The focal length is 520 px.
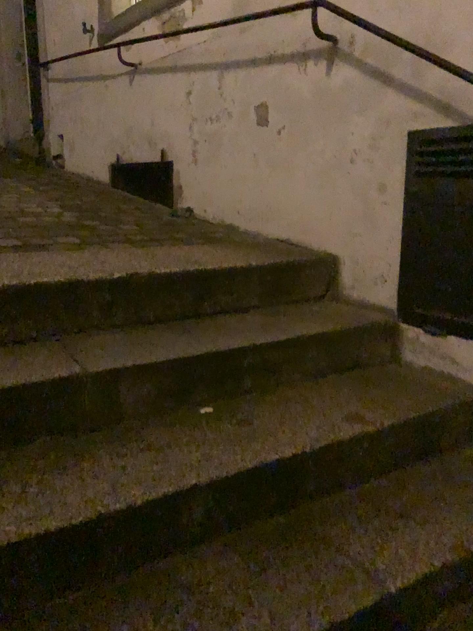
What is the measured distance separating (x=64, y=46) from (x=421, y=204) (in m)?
3.41

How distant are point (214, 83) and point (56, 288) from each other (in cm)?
147

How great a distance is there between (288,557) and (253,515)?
133mm

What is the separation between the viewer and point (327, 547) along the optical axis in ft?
3.77

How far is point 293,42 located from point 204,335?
1225 millimetres

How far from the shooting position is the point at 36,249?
1775 mm

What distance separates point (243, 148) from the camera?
7.61 feet

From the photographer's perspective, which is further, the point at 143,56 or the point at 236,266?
the point at 143,56

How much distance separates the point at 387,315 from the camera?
5.89 feet

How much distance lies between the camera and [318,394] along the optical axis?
1.55 meters

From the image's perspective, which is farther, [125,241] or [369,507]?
[125,241]

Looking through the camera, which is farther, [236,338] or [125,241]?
[125,241]

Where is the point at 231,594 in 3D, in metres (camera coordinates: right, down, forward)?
(-0.01, 0.55, 1.01)

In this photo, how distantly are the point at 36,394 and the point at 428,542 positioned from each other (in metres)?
0.95

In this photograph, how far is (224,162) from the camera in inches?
96.6

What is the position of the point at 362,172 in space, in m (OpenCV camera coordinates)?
(0.44, -0.47, 1.80)

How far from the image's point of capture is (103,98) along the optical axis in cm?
343

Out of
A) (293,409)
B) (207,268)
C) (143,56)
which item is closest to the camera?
(293,409)

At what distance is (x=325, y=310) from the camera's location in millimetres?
1840

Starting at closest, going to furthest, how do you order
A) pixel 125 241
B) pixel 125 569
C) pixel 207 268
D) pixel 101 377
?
pixel 125 569 → pixel 101 377 → pixel 207 268 → pixel 125 241

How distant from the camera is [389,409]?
4.85ft

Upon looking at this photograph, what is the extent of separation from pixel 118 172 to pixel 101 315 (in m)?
2.05

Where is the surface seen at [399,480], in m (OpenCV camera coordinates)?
(0.44, 0.47, 1.42)
